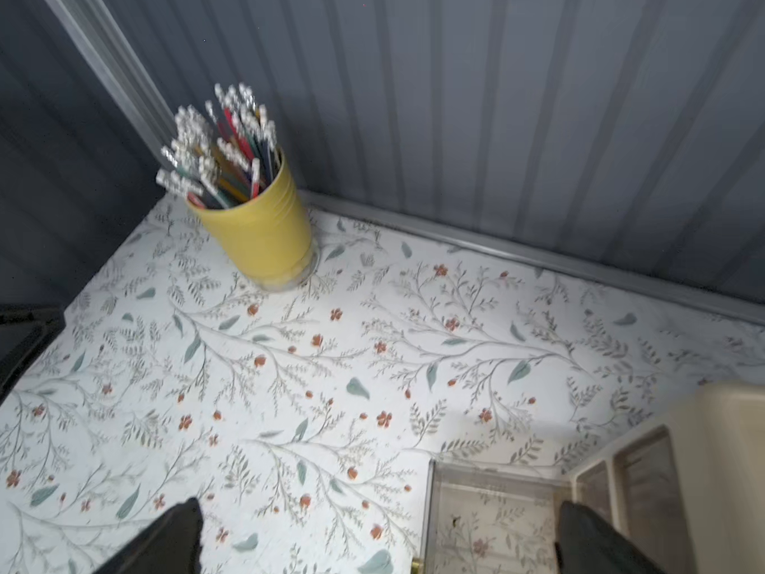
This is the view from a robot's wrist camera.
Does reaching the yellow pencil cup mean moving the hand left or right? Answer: left
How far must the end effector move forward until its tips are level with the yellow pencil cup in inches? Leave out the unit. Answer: 13
